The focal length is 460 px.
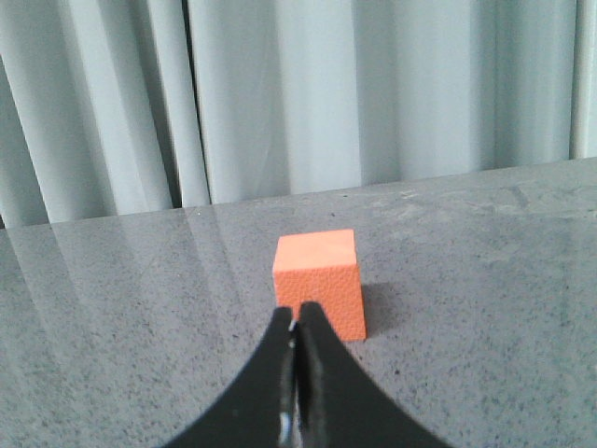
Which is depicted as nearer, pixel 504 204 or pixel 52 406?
pixel 52 406

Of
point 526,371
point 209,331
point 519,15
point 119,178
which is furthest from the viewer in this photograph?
point 119,178

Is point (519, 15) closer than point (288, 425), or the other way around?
point (288, 425)

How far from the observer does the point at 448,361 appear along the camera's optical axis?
29.1cm

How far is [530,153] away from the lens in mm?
668

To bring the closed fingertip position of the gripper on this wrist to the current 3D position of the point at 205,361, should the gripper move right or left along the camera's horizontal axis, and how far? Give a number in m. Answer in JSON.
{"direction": "left", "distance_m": 0.067}

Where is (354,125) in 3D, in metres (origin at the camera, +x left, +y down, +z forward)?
(-0.084, -0.123, 0.647)

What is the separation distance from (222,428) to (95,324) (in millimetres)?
379

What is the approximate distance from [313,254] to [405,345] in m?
0.087

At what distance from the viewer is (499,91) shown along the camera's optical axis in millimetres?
654

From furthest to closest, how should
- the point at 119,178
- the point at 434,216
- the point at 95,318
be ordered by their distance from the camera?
the point at 119,178, the point at 434,216, the point at 95,318

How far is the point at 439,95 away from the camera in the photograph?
25.11 inches

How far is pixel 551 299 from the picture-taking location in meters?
0.342

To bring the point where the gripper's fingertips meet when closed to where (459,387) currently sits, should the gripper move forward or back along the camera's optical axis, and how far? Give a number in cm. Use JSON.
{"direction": "forward", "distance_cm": 15.3}

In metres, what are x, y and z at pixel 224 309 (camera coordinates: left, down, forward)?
(0.061, 0.082, 0.393)

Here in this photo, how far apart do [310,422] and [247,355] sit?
0.255 metres

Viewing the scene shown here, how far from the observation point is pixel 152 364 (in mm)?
333

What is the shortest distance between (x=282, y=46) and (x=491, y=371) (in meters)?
0.491

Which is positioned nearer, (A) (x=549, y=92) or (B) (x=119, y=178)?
(A) (x=549, y=92)

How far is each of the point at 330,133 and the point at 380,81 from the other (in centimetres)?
9.7

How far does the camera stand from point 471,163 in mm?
666

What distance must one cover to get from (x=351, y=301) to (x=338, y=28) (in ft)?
1.367

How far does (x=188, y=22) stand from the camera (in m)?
0.625

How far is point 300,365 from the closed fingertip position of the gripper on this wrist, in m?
0.025

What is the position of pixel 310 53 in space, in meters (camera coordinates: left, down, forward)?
(-0.020, -0.214, 0.619)

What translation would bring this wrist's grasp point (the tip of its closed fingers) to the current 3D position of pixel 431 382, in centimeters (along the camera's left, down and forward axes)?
(-7.8, 6.9, 16.0)

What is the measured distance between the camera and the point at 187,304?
41.1 cm
